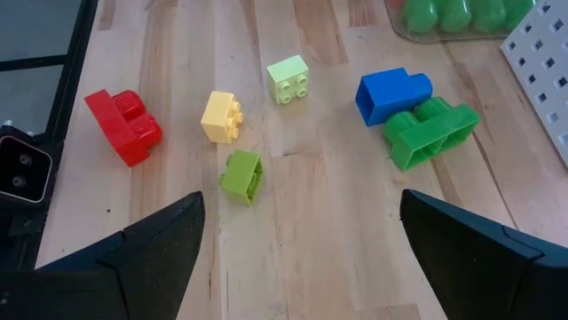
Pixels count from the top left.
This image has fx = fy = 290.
Q: With x increasing rightward in the image, would sorting the list [the green brick located at 288,72, the blue brick located at 393,92] by descending x leave it unchanged?
A: No.
Q: Is the blue brick located at 393,92 the wrong answer to 'which is more to the right in this image, the blue brick located at 393,92 or the yellow brick located at 222,120?'
A: No.
Q: When listing objects in order starting from the image's left edge, does the yellow brick located at 222,120 come after or before the gripper?
A: Before.
